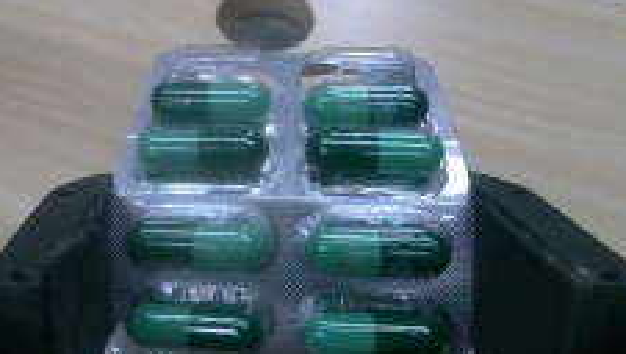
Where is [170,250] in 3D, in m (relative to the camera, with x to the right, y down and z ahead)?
(-0.021, 0.011, 0.086)

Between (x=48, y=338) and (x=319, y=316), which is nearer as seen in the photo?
(x=48, y=338)

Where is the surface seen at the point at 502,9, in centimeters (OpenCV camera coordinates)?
(9.7, -8.7, 33.0)

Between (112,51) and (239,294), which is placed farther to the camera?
(112,51)

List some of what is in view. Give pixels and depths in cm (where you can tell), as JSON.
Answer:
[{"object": "silver blister pack", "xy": [289, 250], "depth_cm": 8.9}, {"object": "cable port", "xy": [267, 15]}]

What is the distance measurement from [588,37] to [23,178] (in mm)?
281

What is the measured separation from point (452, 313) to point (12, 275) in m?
0.061

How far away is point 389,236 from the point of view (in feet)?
0.289

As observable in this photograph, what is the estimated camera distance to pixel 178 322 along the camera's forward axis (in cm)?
8.6

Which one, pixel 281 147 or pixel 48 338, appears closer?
pixel 48 338

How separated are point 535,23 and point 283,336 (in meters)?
0.283

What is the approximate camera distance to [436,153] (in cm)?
9.3

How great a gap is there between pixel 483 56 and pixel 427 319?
24.2 cm

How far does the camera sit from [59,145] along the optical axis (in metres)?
0.246

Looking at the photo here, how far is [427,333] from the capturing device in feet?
0.289

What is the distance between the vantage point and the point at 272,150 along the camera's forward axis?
94mm

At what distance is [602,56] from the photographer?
1.043 ft

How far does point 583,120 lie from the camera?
292 mm
